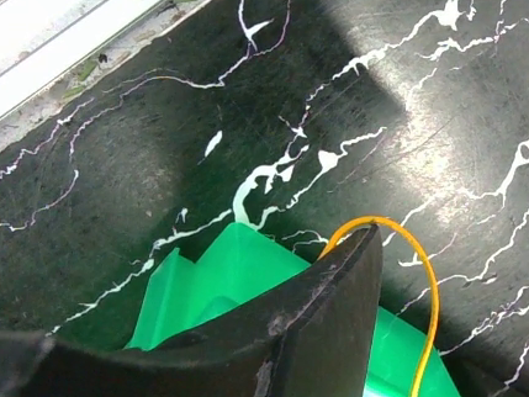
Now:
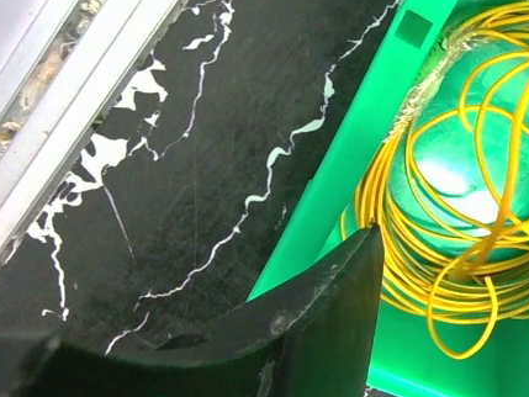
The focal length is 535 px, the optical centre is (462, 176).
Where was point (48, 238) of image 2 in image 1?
out of view
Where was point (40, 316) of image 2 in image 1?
out of view
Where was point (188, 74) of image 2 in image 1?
out of view
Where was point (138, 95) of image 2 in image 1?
out of view
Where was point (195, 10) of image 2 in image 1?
out of view
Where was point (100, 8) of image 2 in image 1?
out of view
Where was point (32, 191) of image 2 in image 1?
out of view
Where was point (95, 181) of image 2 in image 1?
out of view
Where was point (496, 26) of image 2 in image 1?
hidden
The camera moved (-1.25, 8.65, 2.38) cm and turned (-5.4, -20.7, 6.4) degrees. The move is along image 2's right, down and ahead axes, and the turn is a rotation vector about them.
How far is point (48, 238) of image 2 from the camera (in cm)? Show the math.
Match in image 1: out of view, so can't triangulate
Estimated depth ≈ 22.3 cm
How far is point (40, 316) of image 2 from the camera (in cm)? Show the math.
Match in image 1: out of view, so can't triangulate
Estimated depth ≈ 23.7 cm
